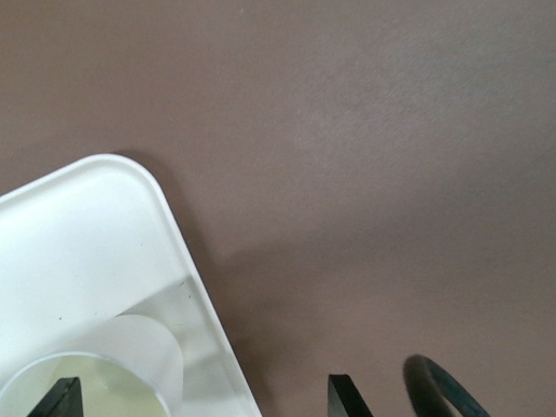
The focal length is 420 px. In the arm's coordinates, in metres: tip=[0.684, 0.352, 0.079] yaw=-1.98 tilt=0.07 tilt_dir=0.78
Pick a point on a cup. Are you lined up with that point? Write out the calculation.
Cup: pixel (127, 363)
Spot straight below the gripper: (220, 323)
Error right in the picture ≈ -0.030 m
Error up in the picture ≈ 0.007 m, after correcting for the viewing angle (in raw pixels, the point is below the landing spot)
Picture right, in the arm's axes = (cos(yaw), sin(yaw)) = (cos(-1.98), sin(-1.98)) = (-0.398, -0.917)
Picture up, in the arm's axes = (-sin(yaw), cos(yaw)) = (0.917, -0.398)
Move = error right * picture right + error up * picture up = -0.030 * (-0.398, -0.917) + 0.007 * (0.917, -0.398) = (0.018, 0.025) m
Target = tip + move = (0.684, 0.352) + (0.018, 0.025) = (0.702, 0.377) m
Length of the move = sqrt(0.018^2 + 0.025^2) = 0.031 m
Lined up (within 0.02 m)? 0.031 >= 0.02, so no
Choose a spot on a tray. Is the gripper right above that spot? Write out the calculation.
Tray: pixel (82, 247)
Spot straight below the gripper: (220, 323)
Error right in the picture ≈ -0.079 m
Error up in the picture ≈ 0.044 m
Picture right, in the arm's axes = (cos(yaw), sin(yaw)) = (cos(-1.98), sin(-1.98)) = (-0.398, -0.917)
Picture up, in the arm's axes = (-sin(yaw), cos(yaw)) = (0.917, -0.398)
Move = error right * picture right + error up * picture up = -0.079 * (-0.398, -0.917) + 0.044 * (0.917, -0.398) = (0.072, 0.055) m
Target = tip + move = (0.684, 0.352) + (0.072, 0.055) = (0.756, 0.407) m
Length of the move = sqrt(0.072^2 + 0.055^2) = 0.091 m
Lined up (within 0.02 m)? 0.091 >= 0.02, so no
